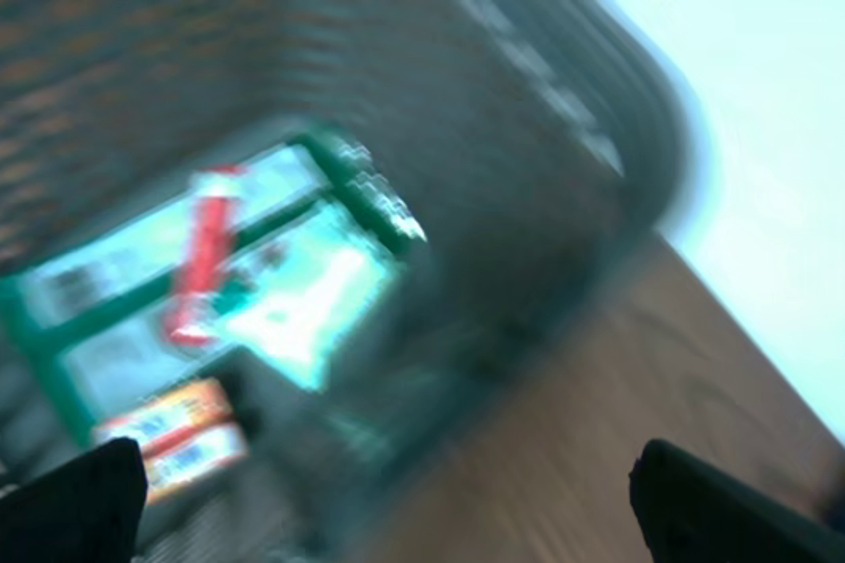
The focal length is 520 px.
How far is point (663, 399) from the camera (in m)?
0.516
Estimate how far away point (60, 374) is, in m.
0.371
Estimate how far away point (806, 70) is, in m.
0.390
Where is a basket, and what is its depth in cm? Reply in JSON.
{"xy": [49, 100], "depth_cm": 29.2}
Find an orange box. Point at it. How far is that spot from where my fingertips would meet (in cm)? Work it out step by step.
Where the fingertips would meet: at (380, 467), depth ≈ 9.5 cm
Orange box: at (182, 411), depth ≈ 34.0 cm
Ahead = object depth - fingertip depth = 34.0 - 9.5 = 24.5 cm
Right of the fingertips ≈ -13.4 cm
Down from the fingertips ≈ 5.0 cm
Distance = √(ahead² + right² + down²) = √(24.5² + (-13.4)² + 5.0²) = 28.4 cm
